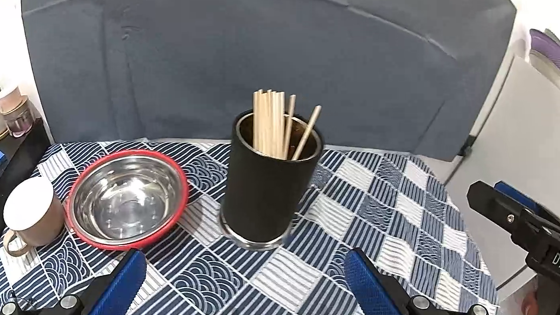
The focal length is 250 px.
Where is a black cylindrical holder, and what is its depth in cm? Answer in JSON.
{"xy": [265, 188], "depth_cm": 26.8}
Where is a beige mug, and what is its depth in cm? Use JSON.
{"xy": [32, 210], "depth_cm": 25.0}
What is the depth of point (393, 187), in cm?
48.4
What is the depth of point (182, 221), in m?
0.357
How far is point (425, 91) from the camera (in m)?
0.434
